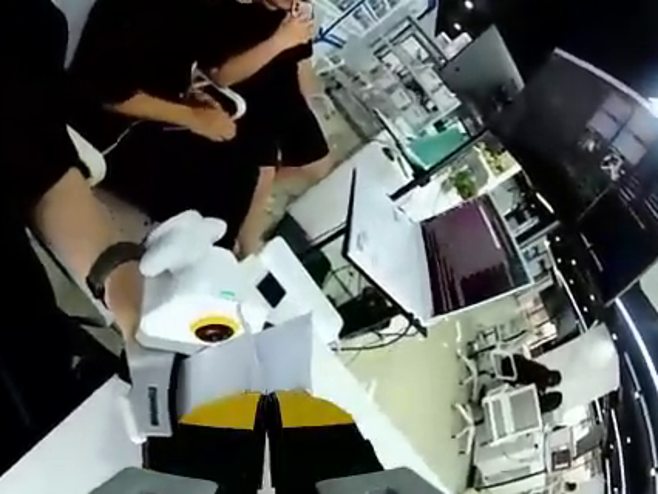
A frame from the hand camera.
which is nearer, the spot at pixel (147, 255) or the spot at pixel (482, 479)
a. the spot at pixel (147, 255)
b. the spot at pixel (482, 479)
a.
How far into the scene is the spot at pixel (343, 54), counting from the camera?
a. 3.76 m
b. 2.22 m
a.
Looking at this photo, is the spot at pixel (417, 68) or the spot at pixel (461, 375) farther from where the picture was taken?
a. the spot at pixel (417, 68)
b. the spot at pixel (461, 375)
a.
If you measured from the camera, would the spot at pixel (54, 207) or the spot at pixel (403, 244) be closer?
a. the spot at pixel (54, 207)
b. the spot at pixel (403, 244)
a.
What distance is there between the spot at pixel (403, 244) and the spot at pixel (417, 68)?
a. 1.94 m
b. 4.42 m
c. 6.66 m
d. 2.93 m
b.
